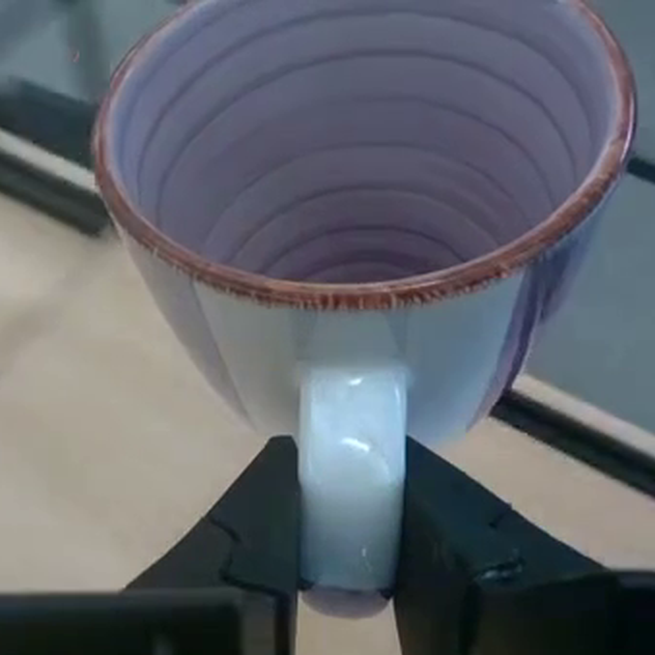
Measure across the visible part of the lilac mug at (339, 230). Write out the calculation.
Physical size ≈ 8.2 cm
Edges: (106, 97), (530, 340)
Size in pixels = √((530 − 106)² + (340 − 97)²) = 489 px
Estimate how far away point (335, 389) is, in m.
0.091
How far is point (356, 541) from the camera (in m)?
0.086
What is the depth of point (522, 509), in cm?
27.1
